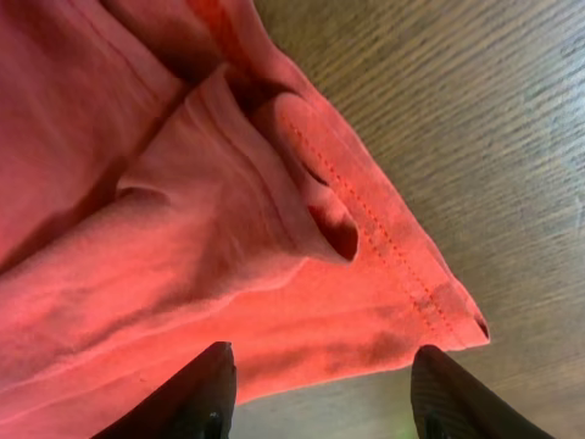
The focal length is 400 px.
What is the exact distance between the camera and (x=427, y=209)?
126 millimetres

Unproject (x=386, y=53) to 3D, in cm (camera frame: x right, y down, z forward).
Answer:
(2.5, -4.3, 10.1)

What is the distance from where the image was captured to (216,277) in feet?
0.502

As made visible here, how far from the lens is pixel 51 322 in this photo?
0.199 metres

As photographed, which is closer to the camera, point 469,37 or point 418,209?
point 469,37

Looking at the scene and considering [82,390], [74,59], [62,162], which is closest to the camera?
[74,59]

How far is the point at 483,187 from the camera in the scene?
11.8 cm

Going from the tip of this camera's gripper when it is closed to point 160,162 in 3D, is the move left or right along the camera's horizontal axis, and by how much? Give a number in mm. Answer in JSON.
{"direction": "left", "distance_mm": 49}

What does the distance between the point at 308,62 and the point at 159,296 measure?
0.373ft

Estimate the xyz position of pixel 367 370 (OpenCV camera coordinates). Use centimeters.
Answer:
(3.3, 6.5, 17.0)

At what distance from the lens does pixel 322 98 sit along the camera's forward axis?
11.1 centimetres

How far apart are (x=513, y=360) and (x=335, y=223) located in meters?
0.104

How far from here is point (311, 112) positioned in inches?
4.41

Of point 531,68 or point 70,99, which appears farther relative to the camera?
point 70,99

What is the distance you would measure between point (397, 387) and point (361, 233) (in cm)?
9.9

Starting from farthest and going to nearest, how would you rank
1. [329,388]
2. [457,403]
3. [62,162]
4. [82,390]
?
[82,390] → [329,388] → [62,162] → [457,403]

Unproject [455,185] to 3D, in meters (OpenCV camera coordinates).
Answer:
(0.051, -0.010, 0.119)

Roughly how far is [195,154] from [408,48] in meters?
0.069

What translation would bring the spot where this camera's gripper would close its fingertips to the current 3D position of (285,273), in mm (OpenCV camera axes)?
(-9, -15, 49)

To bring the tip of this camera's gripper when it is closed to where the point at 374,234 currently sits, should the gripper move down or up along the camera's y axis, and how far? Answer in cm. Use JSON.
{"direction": "up", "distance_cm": 2.9}

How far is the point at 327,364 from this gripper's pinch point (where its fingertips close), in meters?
0.087

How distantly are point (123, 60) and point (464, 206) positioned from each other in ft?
0.367

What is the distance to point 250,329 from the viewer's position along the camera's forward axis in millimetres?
174

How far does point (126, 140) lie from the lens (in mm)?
134

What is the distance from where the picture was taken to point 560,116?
0.330ft

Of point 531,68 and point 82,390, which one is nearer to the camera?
point 531,68

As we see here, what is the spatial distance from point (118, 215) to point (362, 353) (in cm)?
11.1
